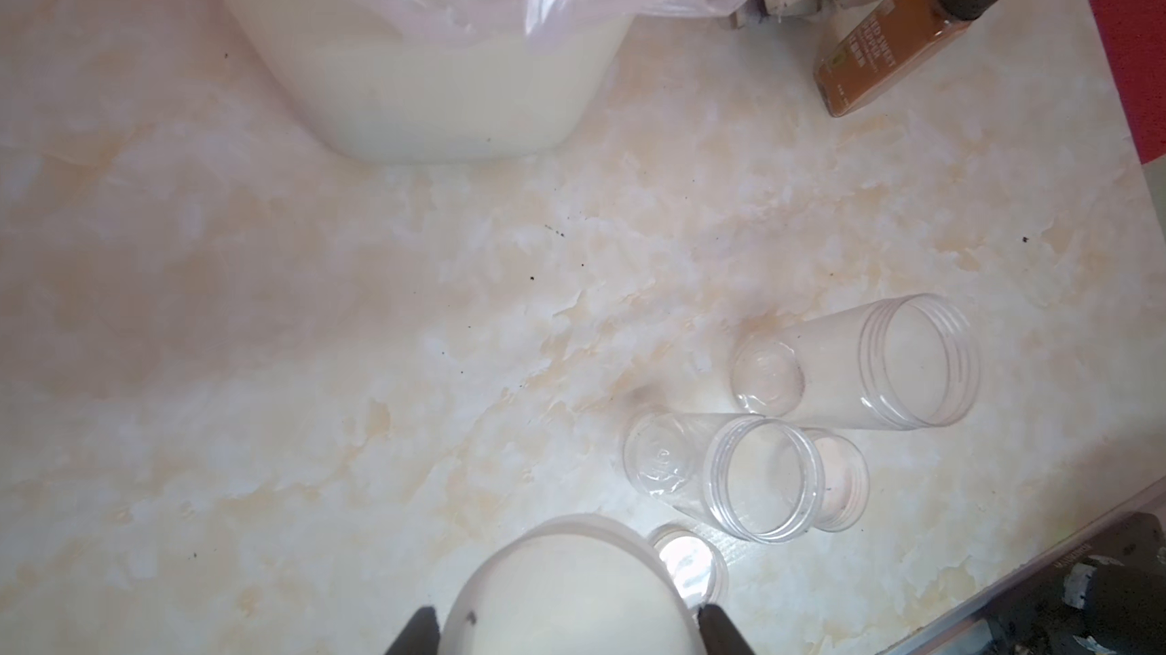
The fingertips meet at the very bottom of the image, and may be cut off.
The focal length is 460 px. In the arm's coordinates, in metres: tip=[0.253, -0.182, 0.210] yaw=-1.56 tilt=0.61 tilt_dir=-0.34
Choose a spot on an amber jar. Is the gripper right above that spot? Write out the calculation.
Amber jar: pixel (940, 1)
Where the gripper would land: (567, 624)
Gap right in the image ≈ 0.257 m
Gap up in the image ≈ 0.272 m
Image right, in the arm's axes = (cos(yaw), sin(yaw)) = (cos(-1.56), sin(-1.56)) = (0.011, -1.000)
Image up, in the arm's axes = (-sin(yaw), cos(yaw)) = (1.000, 0.011)
Move = gap right × image right + gap up × image up = 0.257 × (0.011, -1.000) + 0.272 × (1.000, 0.011) = (0.275, -0.254) m
Target = tip + move = (0.253, -0.182) + (0.275, -0.254) = (0.528, -0.436) m
Length of the move = √(0.275² + (-0.254)²) = 0.374 m
Lined up (within 0.02 m)? 0.374 ≥ 0.02, so no
